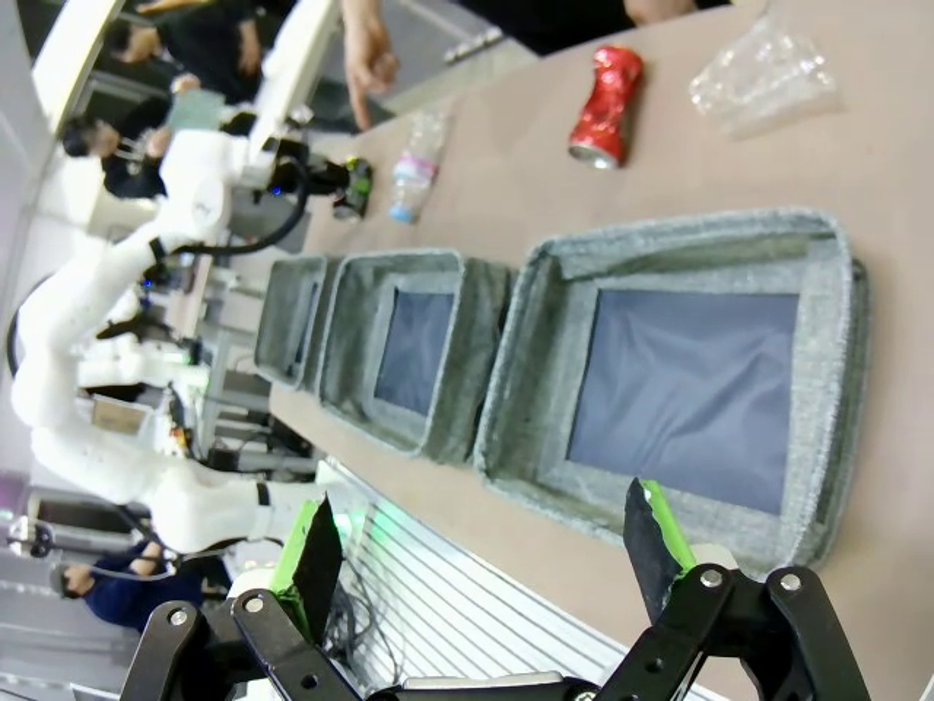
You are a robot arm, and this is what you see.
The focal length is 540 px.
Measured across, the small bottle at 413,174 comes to 5.3 centimetres.
